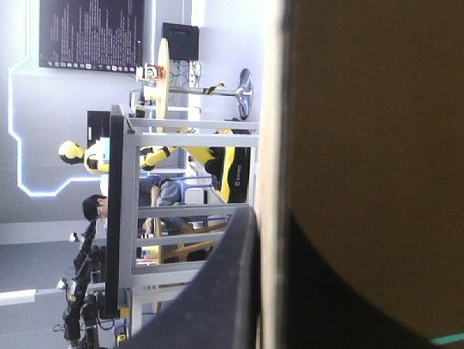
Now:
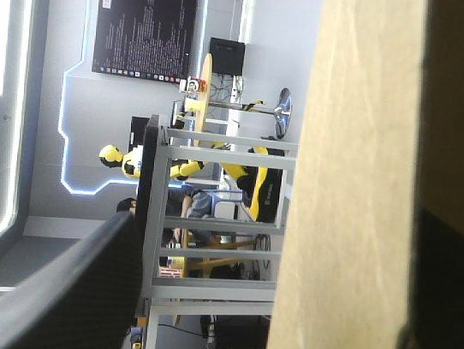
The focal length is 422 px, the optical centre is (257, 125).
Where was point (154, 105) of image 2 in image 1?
[110, 97]
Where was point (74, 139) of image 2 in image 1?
[27, 139]
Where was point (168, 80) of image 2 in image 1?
[121, 70]
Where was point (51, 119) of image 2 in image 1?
[0, 121]
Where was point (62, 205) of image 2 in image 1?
[21, 210]
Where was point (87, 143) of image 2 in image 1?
[42, 142]
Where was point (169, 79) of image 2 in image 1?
[122, 69]
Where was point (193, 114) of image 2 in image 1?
[152, 103]
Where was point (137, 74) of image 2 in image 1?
[88, 66]
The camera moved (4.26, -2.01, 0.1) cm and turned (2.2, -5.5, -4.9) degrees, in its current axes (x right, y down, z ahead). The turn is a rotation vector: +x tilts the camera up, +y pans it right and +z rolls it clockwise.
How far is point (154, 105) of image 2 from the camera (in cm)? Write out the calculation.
In image 1: (110, 97)
Lens distortion: small
Without the rotation = (110, 97) rotated by (-2.2, 5.5, 4.9) degrees = (156, 103)
Shift in x = 156 − 154 = 2 px, too small to triangulate
Estimated depth ≈ 661.4 cm
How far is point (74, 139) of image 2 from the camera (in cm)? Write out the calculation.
In image 1: (27, 139)
Lens distortion: small
Without the rotation = (27, 139) rotated by (-2.2, 5.5, 4.9) degrees = (76, 137)
Shift in x = 76 − 74 = 2 px, too small to triangulate
Estimated depth ≈ 644.4 cm
